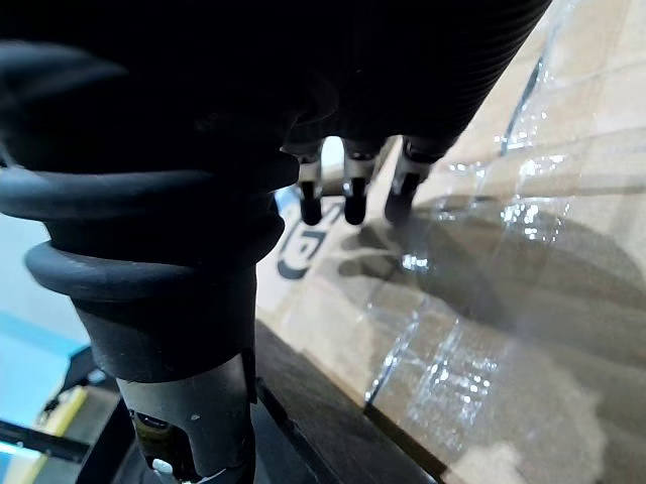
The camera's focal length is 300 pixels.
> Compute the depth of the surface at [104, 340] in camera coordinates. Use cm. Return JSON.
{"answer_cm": 6.1}
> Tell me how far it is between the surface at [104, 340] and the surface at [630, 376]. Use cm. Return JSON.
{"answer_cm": 13.2}
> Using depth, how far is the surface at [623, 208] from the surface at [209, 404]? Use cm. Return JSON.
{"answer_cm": 14.3}
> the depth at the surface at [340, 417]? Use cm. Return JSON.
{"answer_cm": 10.8}
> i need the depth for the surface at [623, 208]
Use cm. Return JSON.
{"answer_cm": 10.4}
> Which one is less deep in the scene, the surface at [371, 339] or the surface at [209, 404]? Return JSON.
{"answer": "surface at [209, 404]"}
